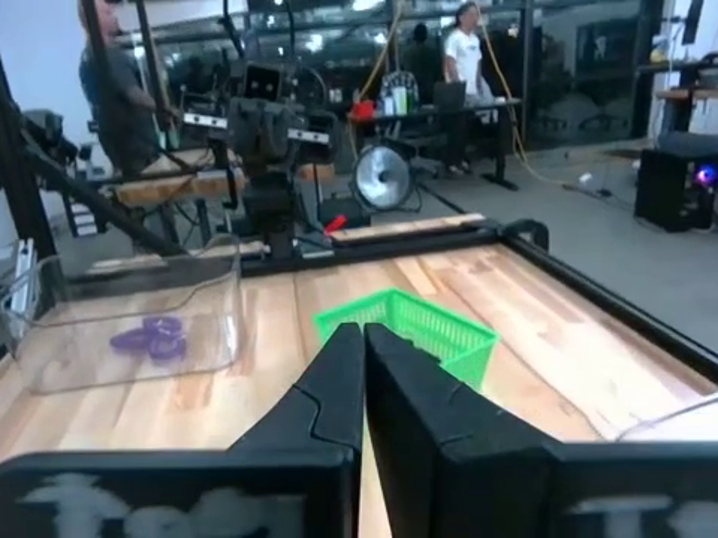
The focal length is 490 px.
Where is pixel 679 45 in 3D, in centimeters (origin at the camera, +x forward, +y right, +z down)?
(373.1, 235.9, -165.1)

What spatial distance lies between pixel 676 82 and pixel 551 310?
3881 mm

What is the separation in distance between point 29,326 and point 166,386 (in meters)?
0.147

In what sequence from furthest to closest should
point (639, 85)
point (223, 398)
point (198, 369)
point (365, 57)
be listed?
point (639, 85) > point (365, 57) > point (198, 369) > point (223, 398)

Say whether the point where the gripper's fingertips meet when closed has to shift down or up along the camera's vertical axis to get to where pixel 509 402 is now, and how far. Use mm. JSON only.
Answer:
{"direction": "down", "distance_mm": 101}

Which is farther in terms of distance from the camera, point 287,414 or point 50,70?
point 50,70

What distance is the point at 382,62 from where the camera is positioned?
4553 mm

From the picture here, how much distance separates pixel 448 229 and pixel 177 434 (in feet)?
1.935

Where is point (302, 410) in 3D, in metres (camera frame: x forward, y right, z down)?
(0.067, -0.008, 0.019)

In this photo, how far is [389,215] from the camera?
418.0 centimetres

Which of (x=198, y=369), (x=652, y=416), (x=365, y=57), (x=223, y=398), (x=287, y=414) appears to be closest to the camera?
(x=287, y=414)

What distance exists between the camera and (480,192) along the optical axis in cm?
471.8

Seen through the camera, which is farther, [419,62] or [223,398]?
[419,62]

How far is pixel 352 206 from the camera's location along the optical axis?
2.551 meters

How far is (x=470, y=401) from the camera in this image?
0.071 meters

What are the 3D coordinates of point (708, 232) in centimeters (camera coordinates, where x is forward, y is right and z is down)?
(325.5, 222.6, -23.5)

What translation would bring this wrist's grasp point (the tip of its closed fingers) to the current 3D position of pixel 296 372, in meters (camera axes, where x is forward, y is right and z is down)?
(0.398, -0.068, 0.091)

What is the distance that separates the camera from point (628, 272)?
9.144 ft

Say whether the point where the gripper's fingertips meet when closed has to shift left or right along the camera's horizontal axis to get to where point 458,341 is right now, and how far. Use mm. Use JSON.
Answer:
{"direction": "right", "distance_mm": 93}

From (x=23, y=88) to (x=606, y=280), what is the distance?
3855mm

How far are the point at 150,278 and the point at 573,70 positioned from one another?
536.6cm

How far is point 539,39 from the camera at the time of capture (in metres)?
4.900

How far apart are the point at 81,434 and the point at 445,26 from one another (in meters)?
4.816

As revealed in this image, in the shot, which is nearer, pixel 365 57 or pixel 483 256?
pixel 483 256

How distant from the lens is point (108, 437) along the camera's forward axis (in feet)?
1.393

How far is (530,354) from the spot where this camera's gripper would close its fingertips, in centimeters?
44.2

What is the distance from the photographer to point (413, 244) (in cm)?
81.9
